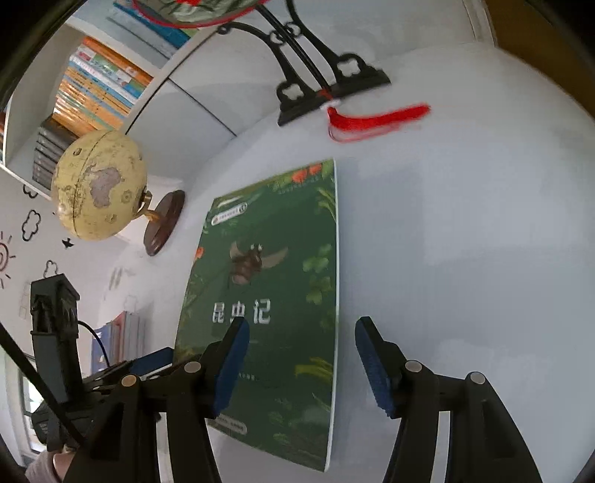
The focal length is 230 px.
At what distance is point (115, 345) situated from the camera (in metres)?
0.252

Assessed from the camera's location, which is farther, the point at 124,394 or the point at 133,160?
the point at 133,160

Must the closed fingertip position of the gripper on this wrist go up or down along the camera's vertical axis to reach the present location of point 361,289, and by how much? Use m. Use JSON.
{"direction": "up", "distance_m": 0.020}

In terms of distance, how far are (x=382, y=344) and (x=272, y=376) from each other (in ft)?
0.265

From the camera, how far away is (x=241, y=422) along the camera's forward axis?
13.2cm

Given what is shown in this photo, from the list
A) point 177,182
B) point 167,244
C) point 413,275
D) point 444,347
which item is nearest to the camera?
point 444,347

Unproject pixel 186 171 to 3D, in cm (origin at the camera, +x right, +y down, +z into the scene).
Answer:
(-23.3, -18.7, 40.0)

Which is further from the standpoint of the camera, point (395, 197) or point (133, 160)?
point (133, 160)

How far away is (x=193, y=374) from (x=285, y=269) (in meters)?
0.103

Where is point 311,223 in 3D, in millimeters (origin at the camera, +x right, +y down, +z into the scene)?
(8, -28, 165)

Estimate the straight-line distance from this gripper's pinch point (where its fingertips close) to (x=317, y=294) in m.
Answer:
0.023

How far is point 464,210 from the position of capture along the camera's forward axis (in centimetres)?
11.4

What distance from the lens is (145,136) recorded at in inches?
12.00

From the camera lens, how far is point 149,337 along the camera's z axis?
10.69 inches

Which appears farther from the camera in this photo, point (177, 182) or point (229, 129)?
point (177, 182)

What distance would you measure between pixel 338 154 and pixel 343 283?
12.2 centimetres

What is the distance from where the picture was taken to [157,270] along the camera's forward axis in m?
0.326

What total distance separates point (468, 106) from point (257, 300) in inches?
9.99

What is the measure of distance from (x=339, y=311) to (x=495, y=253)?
10.3 centimetres

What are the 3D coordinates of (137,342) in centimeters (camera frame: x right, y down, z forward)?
(-25.3, 12.3, 27.4)

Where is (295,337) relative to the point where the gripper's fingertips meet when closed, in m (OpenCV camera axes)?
(-0.004, 0.010, 0.009)

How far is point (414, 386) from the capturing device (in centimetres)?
6.3

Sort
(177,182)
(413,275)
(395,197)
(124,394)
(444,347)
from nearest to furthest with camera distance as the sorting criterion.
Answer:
(124,394) < (444,347) < (413,275) < (395,197) < (177,182)

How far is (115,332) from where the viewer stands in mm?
264

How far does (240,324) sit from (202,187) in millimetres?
307

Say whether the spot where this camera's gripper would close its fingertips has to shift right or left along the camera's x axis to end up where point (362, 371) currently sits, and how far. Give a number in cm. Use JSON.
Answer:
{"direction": "right", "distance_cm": 3.4}

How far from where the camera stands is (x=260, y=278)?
172 millimetres
